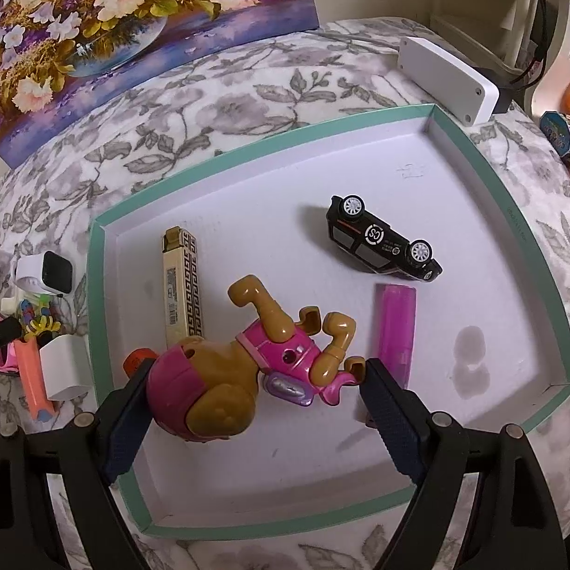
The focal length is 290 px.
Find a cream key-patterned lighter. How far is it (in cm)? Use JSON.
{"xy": [182, 286], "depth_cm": 16.3}
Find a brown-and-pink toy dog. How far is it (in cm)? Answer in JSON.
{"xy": [242, 374], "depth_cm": 9.3}
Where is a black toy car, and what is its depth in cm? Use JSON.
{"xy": [384, 244], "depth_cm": 13.6}
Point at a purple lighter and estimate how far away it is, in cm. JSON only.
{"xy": [395, 328], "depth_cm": 14.0}
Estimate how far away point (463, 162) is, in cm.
15.9
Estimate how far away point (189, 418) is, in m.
0.083
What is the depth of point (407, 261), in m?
0.130
